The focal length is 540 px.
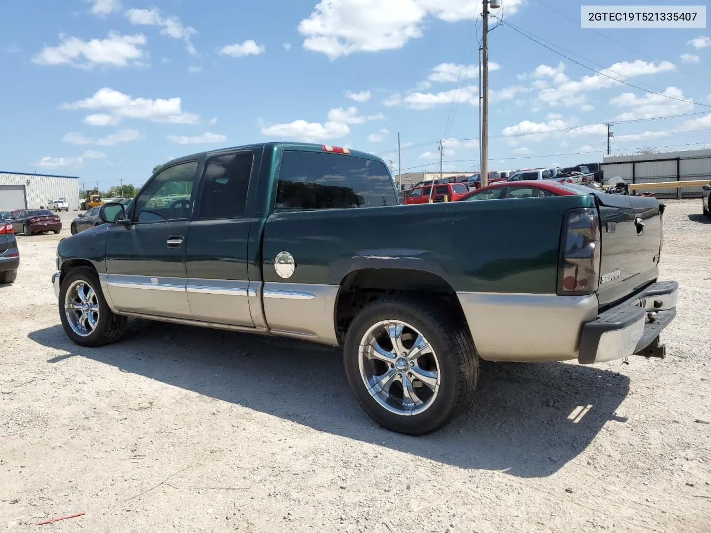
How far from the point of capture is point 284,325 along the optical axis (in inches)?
157

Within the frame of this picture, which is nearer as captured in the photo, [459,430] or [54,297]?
[459,430]

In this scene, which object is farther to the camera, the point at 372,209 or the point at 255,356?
the point at 255,356

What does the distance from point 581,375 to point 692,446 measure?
125cm

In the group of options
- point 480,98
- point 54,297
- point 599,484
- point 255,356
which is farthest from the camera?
point 480,98

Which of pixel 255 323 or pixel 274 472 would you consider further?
pixel 255 323

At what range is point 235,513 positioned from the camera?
2.63 metres

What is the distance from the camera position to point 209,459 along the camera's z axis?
317 centimetres

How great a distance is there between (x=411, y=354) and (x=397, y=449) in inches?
22.7

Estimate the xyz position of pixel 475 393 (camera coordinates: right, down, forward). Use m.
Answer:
(0.88, 0.93, 3.95)

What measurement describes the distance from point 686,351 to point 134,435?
4588mm

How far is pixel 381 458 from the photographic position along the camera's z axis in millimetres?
3137

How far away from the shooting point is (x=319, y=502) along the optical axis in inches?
106

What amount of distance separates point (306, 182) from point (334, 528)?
2.77 metres

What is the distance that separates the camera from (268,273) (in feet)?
13.1

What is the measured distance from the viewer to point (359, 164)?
501 cm

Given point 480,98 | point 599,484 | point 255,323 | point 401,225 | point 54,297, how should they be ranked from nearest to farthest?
1. point 599,484
2. point 401,225
3. point 255,323
4. point 54,297
5. point 480,98

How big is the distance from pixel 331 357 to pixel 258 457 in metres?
1.98

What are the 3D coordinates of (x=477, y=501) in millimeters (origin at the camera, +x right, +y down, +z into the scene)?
(603, 1164, 2658)

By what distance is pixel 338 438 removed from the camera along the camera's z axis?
3.40 m

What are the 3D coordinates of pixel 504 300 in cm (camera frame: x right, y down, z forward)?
(83, 19, 298)

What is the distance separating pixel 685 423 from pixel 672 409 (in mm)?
222

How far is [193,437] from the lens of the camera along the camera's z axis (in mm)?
3482
